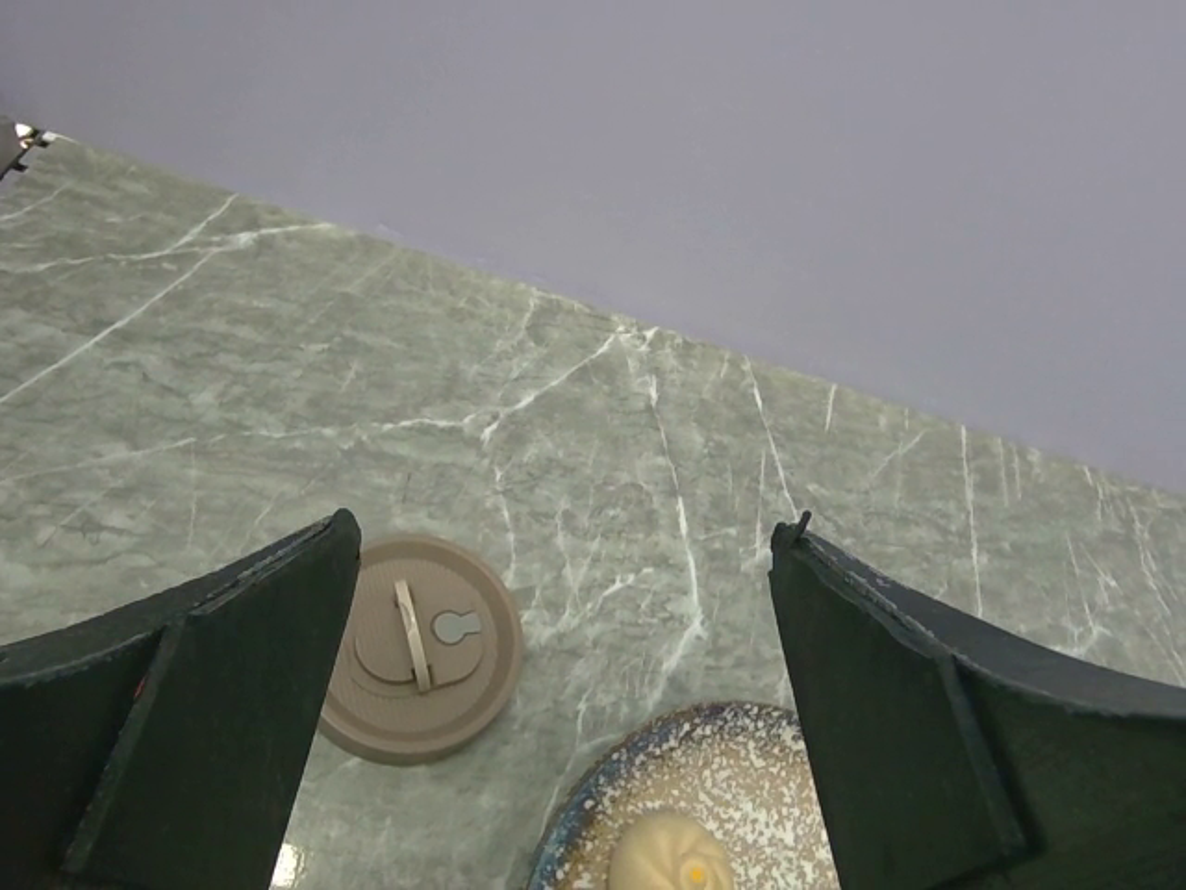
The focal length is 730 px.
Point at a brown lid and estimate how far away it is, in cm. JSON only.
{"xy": [430, 657], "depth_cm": 36.5}
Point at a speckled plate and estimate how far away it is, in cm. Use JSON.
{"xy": [723, 764], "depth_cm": 39.7}
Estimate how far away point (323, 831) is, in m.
0.320
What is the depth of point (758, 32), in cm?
43.8
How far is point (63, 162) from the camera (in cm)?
47.6
